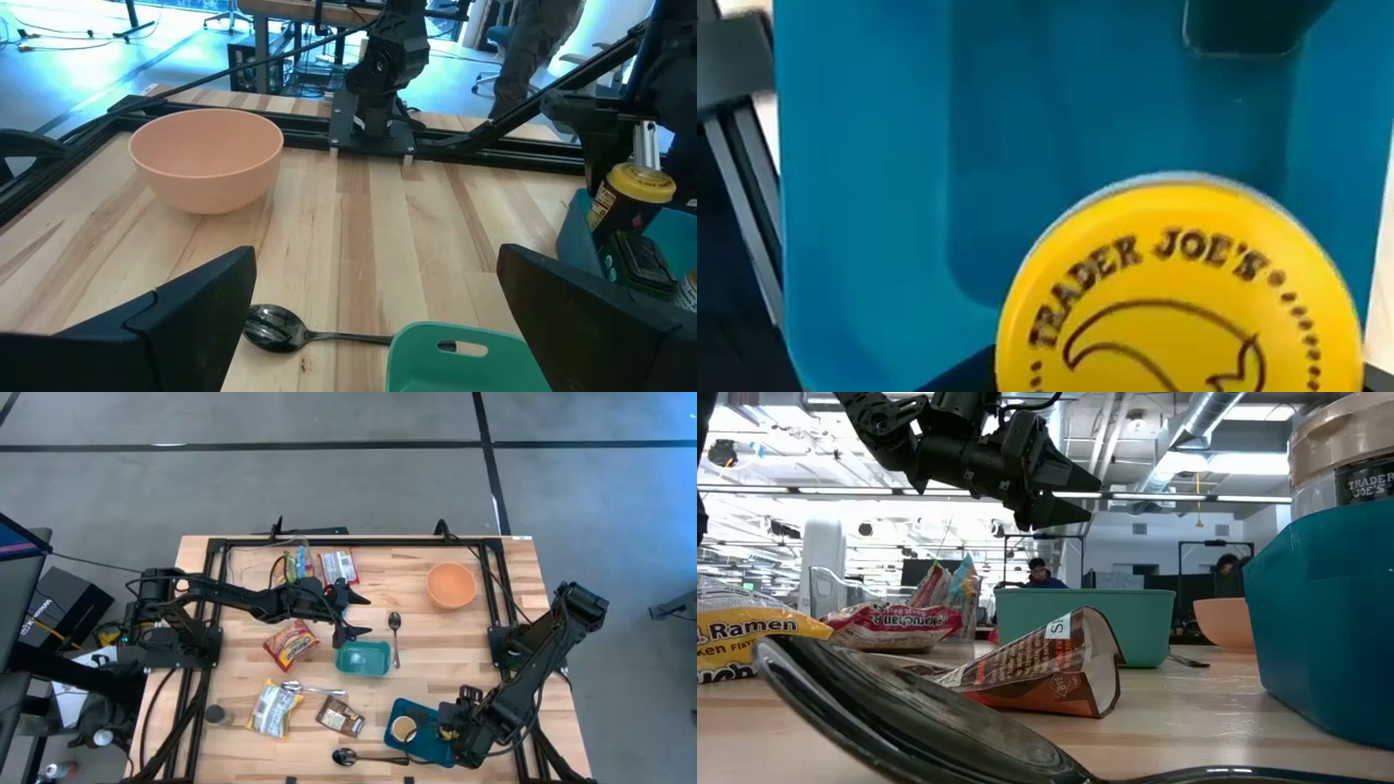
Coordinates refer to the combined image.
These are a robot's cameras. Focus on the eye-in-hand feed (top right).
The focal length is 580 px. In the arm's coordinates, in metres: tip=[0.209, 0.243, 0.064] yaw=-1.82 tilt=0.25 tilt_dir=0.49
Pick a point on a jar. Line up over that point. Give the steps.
Jar: pixel (1177, 368)
Spot straight below the gripper: (1166, 366)
Offset right in the picture ≈ 0.004 m
Offset up in the picture ≈ 0.012 m
Picture right, in the arm's axes = (cos(yaw), sin(yaw)) = (cos(-1.82), sin(-1.82)) = (-0.247, -0.969)
Picture up, in the arm's axes = (-sin(yaw), cos(yaw)) = (0.969, -0.247)
Move = offset right × picture right + offset up × picture up = 0.004 × (-0.247, -0.969) + 0.012 × (0.969, -0.247) = (0.011, -0.007) m
Goal = tip + move = (0.209, 0.243) + (0.011, -0.007) = (0.220, 0.236) m
Distance to move = √(0.011² + (-0.007)²) = 0.013 m
Lined up before the move (within 0.02 m)? 0.013 < 0.02, so yes
